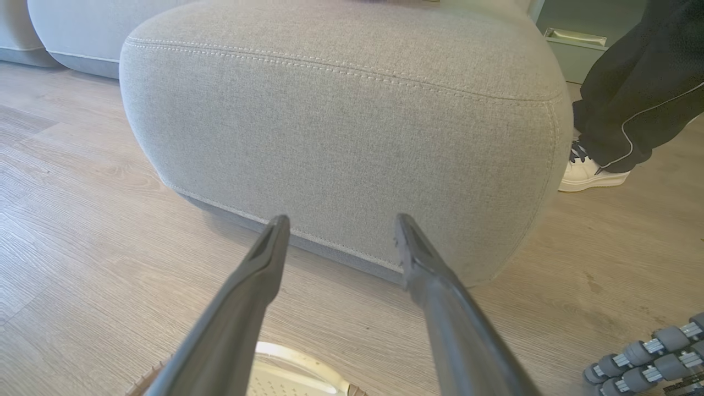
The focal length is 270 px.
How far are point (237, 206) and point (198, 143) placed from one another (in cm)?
10.2

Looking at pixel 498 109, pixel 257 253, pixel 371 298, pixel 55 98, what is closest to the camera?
pixel 257 253

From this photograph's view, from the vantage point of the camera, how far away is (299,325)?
39.5cm

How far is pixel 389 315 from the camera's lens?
41.2 cm

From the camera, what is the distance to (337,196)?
0.296 m

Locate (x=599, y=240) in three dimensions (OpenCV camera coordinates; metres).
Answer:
(0.517, 0.103, 0.540)

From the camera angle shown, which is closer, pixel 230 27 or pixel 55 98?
pixel 230 27

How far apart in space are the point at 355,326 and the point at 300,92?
1.083 ft

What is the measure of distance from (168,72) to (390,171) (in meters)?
0.272

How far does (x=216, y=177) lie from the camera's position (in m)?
0.364

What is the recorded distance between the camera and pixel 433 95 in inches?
8.71

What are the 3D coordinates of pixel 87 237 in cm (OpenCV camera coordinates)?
(-49.6, 8.8, 49.3)

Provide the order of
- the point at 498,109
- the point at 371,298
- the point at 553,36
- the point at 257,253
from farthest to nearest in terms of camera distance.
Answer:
the point at 553,36, the point at 371,298, the point at 498,109, the point at 257,253

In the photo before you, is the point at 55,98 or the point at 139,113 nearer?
the point at 139,113

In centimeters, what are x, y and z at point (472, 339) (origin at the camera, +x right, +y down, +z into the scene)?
(2.8, 3.4, 6.0)

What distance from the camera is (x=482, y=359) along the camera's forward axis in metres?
0.056

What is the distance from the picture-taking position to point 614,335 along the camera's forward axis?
1.304 feet

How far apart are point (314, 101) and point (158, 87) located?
0.204 m

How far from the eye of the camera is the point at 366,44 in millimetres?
243

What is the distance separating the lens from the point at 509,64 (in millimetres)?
228

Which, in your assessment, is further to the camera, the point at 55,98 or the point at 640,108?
the point at 55,98

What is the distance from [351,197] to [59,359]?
45.8cm

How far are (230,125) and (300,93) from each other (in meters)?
0.099
